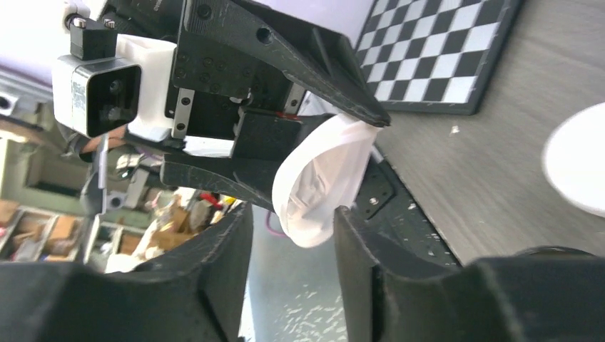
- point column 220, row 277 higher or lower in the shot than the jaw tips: Lower
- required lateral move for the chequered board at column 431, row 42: Right
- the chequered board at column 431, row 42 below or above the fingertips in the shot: Above
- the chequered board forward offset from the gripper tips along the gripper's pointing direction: 36.9cm
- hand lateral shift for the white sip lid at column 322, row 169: Right 1.6cm
